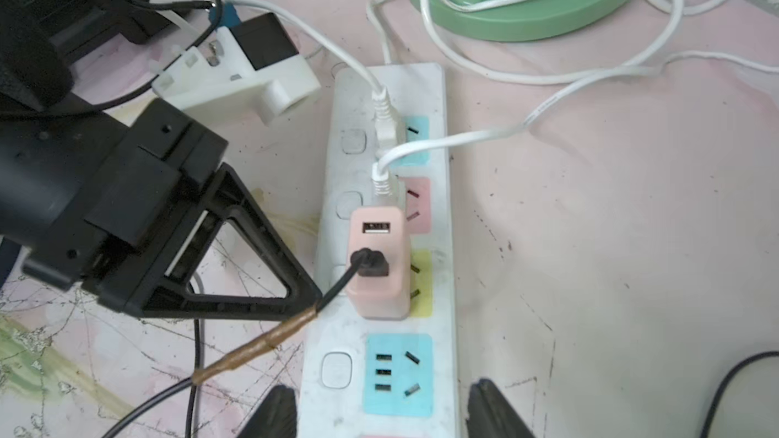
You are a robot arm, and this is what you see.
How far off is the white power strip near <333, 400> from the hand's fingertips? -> 0.099 m
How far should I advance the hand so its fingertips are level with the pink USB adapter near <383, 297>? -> 0.061 m
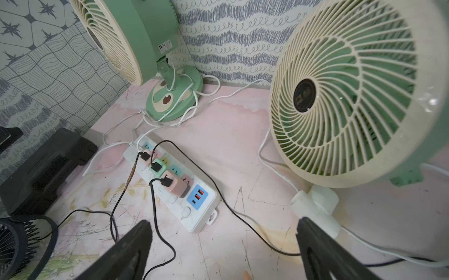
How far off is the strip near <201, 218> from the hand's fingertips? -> 0.201 m
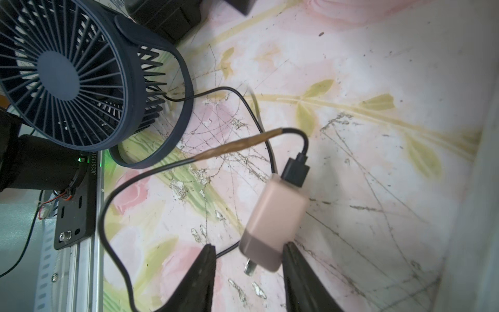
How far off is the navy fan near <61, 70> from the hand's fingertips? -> 0.205 m
